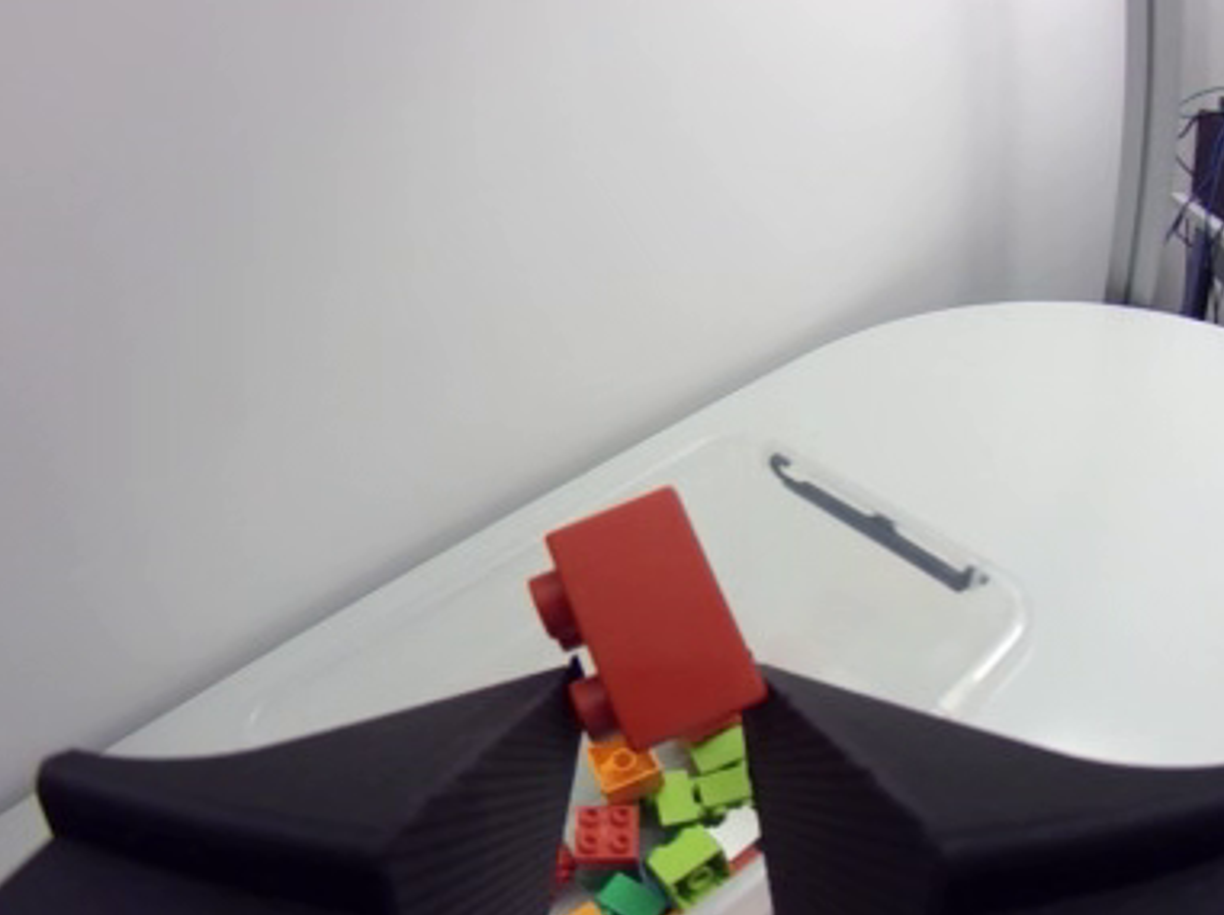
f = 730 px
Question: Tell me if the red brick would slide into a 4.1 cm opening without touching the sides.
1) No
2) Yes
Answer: 2

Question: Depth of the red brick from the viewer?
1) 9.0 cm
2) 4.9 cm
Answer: 1

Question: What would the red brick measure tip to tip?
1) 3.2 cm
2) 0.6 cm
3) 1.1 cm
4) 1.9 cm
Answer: 1

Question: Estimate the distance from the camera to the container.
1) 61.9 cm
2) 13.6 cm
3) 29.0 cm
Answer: 3

